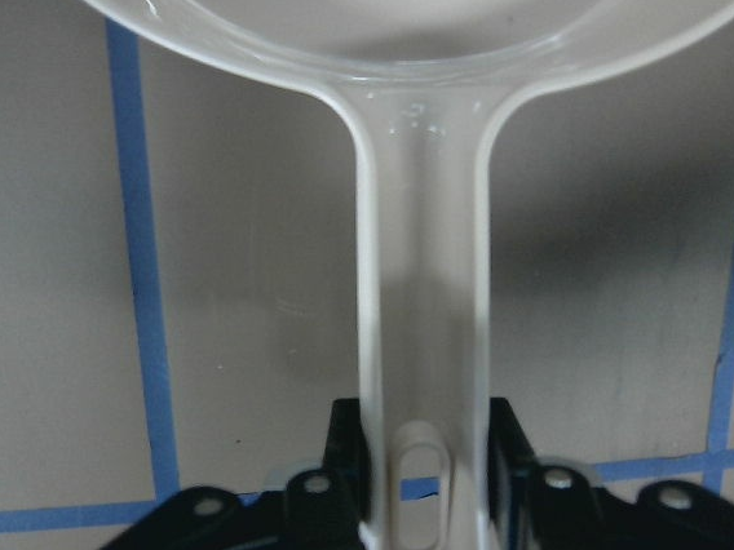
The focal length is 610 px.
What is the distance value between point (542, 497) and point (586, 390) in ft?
0.540

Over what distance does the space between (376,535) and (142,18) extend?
5.37 inches

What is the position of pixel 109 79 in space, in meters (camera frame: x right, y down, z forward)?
(-0.088, -0.067, 0.209)

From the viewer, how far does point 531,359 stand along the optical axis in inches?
9.86

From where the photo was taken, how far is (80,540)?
247 millimetres

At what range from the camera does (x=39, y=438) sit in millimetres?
235

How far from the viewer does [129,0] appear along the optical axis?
15.2cm

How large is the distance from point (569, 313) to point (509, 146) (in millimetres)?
73

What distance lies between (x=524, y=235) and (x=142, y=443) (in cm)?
17.2

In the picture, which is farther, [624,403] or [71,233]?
[624,403]

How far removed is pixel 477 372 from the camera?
13.8 cm

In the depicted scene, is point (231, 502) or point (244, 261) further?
point (244, 261)

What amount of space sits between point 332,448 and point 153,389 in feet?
0.435

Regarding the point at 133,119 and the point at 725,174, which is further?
the point at 725,174

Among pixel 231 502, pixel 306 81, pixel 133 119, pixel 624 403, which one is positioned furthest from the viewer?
pixel 624 403

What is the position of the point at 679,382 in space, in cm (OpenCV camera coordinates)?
(13.6, 4.7, 26.1)

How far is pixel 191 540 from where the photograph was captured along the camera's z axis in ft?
0.310

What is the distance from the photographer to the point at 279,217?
0.741ft

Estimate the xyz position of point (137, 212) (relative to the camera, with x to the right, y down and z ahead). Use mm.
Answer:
(-83, -23, 220)

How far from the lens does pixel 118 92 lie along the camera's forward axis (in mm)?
210

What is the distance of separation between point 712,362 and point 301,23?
0.720 feet

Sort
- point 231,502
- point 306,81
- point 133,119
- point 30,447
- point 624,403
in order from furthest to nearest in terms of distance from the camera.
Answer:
1. point 624,403
2. point 30,447
3. point 133,119
4. point 306,81
5. point 231,502

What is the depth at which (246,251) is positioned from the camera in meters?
0.227
